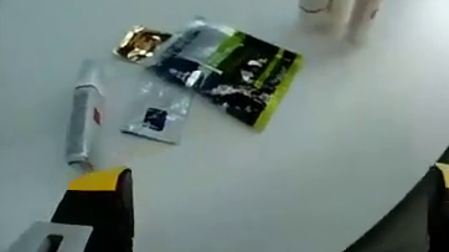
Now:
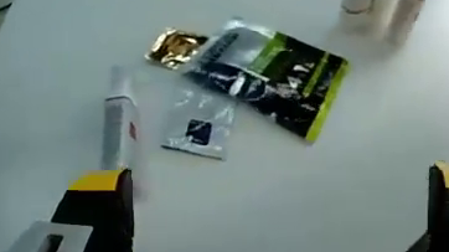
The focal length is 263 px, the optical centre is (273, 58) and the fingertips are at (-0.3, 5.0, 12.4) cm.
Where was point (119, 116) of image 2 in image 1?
[85, 102]
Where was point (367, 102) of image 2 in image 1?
[321, 96]
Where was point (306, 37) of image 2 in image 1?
[265, 35]
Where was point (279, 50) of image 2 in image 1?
[236, 46]
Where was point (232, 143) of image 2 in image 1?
[186, 129]
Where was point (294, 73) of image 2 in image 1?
[248, 67]
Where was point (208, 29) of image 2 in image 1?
[173, 27]
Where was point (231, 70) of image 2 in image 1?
[189, 64]
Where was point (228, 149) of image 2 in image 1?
[182, 135]
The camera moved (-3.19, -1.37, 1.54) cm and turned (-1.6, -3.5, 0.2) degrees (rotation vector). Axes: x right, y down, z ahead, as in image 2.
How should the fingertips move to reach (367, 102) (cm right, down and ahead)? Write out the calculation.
Match in image 1: (321, 96)
Lens distortion: too large to triangulate
Depth by eye ~ 26.5 cm
Right of the camera ~ 10.1 cm
Down from the camera ~ 4.6 cm
From the fingertips = (right, down, depth) - fingertips = (10.1, 4.6, 26.5) - (-0.3, 5.0, 12.4) = (10.4, -0.4, 14.1) cm
Between the fingers? no
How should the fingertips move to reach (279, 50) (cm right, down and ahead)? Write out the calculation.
Match in image 1: (236, 46)
Lens distortion: small
Corrected for the turn = (236, 46) rotated by (1.6, 3.5, -0.2) degrees = (252, 39)
Disparity in x = 252 - 279 = -27 px
Pixels from centre = 252 - 273 = -21 px
Depth = (focal length * move right - pixels from centre * move ahead) / disparity = (263 * (-3.19) - (-21) * 1.54) / (-27) = (-838.97 - (-32.34)) / (-27) = -806.63 / (-27) = 29.9 cm
Right of the camera = (x - centre x) * depth / focal length = (279 - 273) * 29.9 / 263 = 0.7 cm
Down from the camera = (y - centre y) * depth / focal length = (50 - 58) * 29.9 / 263 = -0.9 cm
From the fingertips = (right, down, depth) - fingertips = (0.7, -0.9, 29.9) - (-0.3, 5.0, 12.4) = (1.0, -5.9, 17.5) cm
Between the fingers? no
